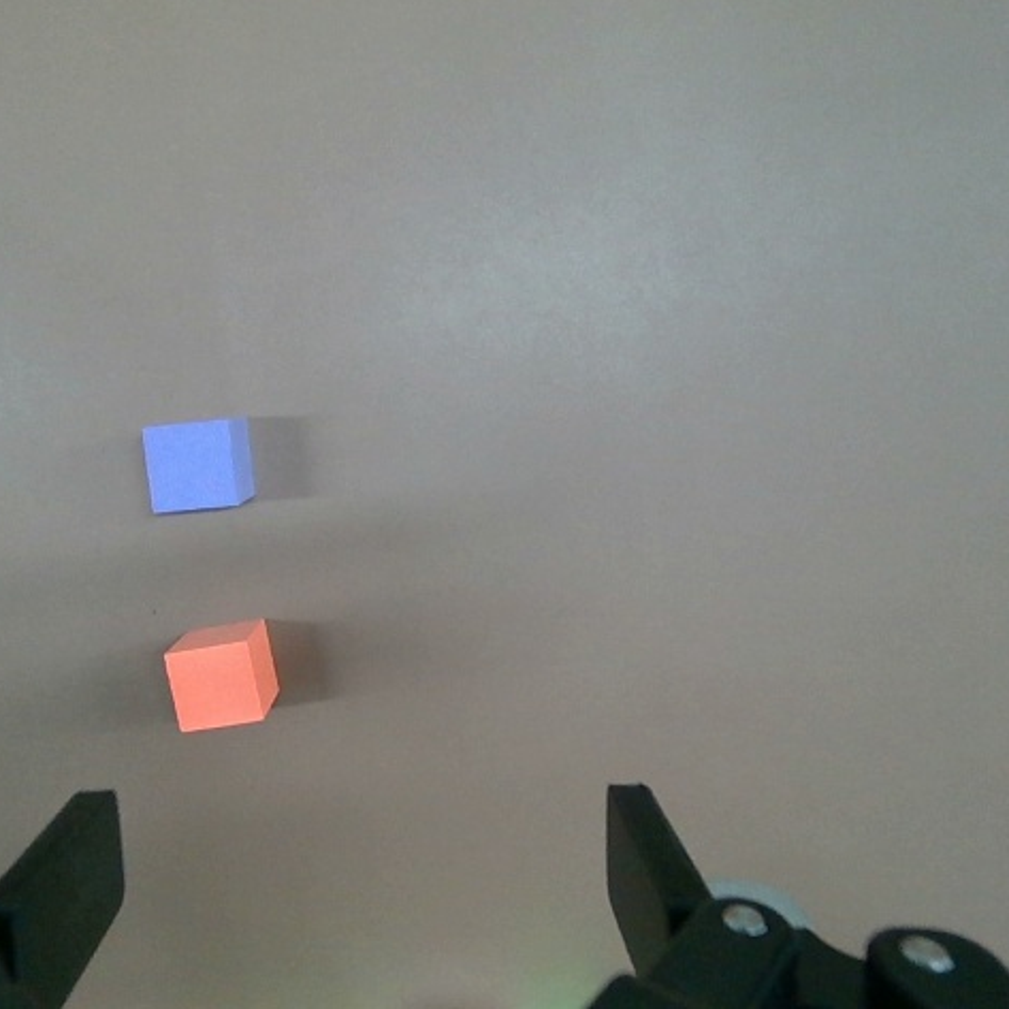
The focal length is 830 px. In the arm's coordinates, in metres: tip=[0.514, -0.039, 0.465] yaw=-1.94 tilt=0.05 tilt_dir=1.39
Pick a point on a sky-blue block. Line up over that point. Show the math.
Sky-blue block: pixel (197, 463)
Spot straight below the gripper: (429, 501)
Gap right in the image ≈ -0.159 m
Gap up in the image ≈ 0.034 m
Image right, in the arm's axes = (cos(yaw), sin(yaw)) = (cos(-1.94), sin(-1.94)) = (-0.361, -0.933)
Image up, in the arm's axes = (-sin(yaw), cos(yaw)) = (0.933, -0.361)
Move = gap right · image right + gap up · image up = -0.159 · (-0.361, -0.933) + 0.034 · (0.933, -0.361) = (0.089, 0.136) m
Target = tip + move = (0.514, -0.039) + (0.089, 0.136) = (0.603, 0.097) m
Distance to move = √(0.089² + 0.136²) = 0.163 m
Lined up before the move (within 0.02 m)? 0.163 ≥ 0.02, so no
